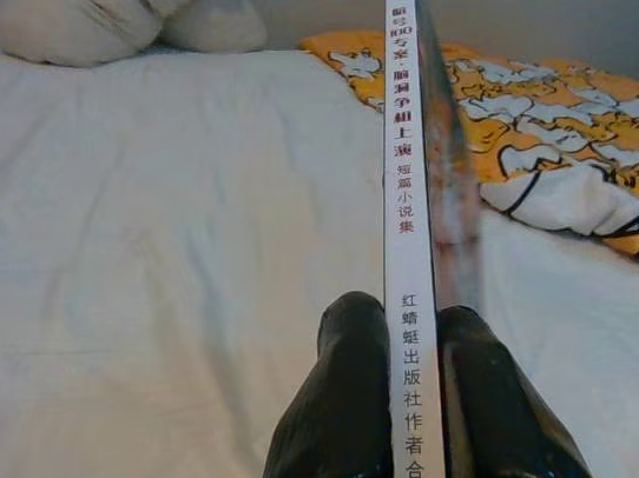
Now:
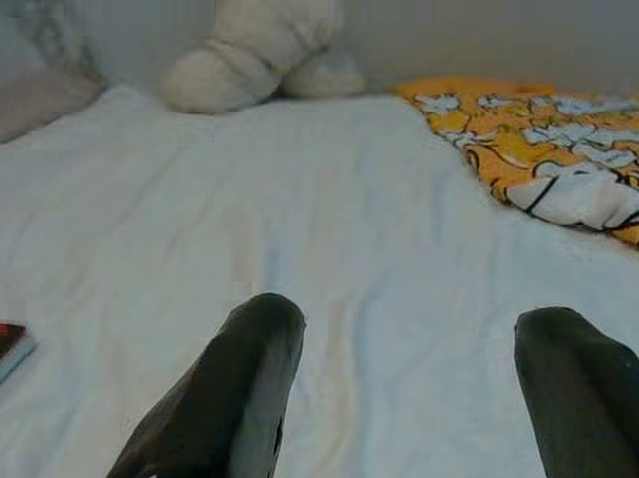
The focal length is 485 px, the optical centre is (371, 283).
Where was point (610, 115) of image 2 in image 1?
[535, 86]
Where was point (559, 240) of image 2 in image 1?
[549, 250]
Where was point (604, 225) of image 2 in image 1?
[594, 231]
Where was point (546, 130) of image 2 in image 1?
[482, 102]
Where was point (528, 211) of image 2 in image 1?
[507, 213]
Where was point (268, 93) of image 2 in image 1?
[147, 42]
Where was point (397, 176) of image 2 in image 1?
[342, 163]
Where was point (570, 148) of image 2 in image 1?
[514, 126]
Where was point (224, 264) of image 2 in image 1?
[148, 318]
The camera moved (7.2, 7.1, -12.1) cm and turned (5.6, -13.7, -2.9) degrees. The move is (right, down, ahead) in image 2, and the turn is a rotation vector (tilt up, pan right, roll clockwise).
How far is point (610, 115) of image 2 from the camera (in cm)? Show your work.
In image 1: (535, 86)
Lens distortion: small
With the camera's turn undone = (535, 86) rotated by (-5.6, 13.7, 2.9) degrees = (680, 132)
Shift in x = 680 - 610 = 70 px
Pixels from centre = 680 - 371 = 309 px
Depth = (focal length * move right - pixels from centre * move ahead) / shift = (485 * 7.2 - 309 * (-12.1)) / 70 = (3492 - (-3738.9)) / 70 = 7230.9 / 70 = 103.3 cm
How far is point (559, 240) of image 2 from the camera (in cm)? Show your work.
In image 1: (549, 250)
Lens distortion: small
With the camera's turn undone = (549, 250) rotated by (-5.6, 13.7, 2.9) degrees = (697, 310)
Shift in x = 697 - 559 = 138 px
Pixels from centre = 697 - 371 = 326 px
Depth = (focal length * move right - pixels from centre * move ahead) / shift = (485 * 7.2 - 326 * (-12.1)) / 138 = (3492 - (-3944.6)) / 138 = 7436.6 / 138 = 53.9 cm
